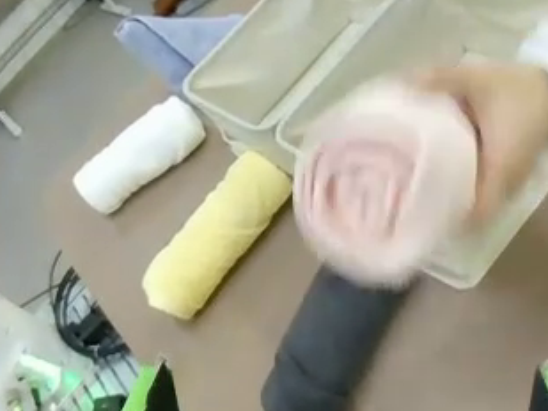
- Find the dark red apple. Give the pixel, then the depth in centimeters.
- I can't spot any dark red apple.
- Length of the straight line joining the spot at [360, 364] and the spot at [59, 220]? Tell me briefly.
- Close to 67.0 centimetres.
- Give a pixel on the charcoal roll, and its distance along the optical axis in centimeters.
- [327, 349], 57.3 centimetres
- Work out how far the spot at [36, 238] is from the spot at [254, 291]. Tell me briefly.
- Best guess: 228.9 centimetres.
